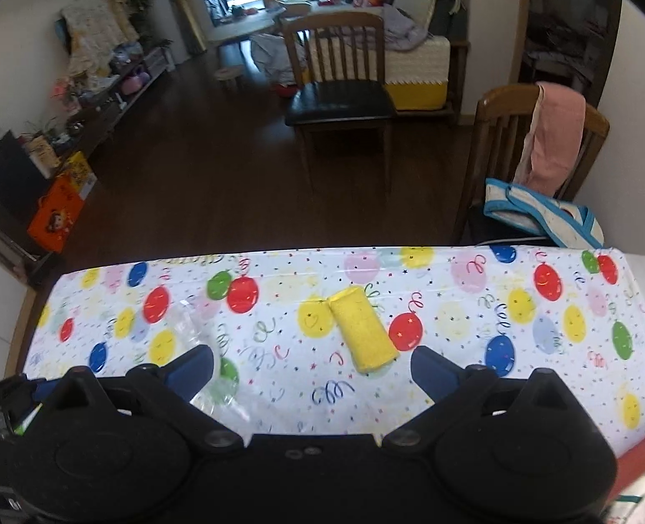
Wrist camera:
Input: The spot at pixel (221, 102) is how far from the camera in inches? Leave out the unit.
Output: 86.2
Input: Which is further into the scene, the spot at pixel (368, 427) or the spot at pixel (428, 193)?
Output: spot at pixel (428, 193)
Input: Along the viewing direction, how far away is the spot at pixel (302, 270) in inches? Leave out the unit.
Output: 13.8
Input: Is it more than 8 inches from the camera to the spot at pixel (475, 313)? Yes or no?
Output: Yes
